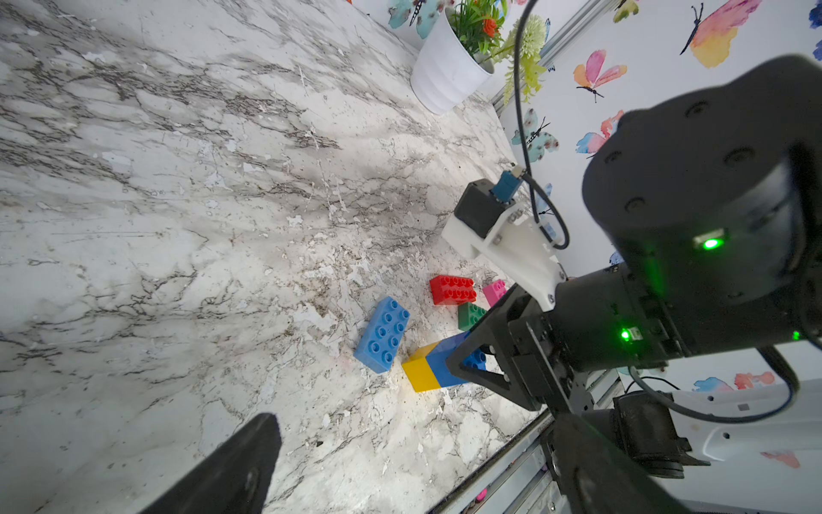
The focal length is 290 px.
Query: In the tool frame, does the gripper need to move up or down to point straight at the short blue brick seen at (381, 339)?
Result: down
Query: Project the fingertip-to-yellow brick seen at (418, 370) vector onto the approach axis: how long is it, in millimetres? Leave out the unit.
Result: 145
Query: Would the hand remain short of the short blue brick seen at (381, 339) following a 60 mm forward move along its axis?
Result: Yes
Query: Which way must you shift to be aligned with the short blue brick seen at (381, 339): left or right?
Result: left
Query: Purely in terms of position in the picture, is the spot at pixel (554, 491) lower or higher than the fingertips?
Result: Lower
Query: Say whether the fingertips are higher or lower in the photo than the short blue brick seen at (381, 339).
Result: Lower
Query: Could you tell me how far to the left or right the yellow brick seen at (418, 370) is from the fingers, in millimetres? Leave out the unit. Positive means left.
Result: -4
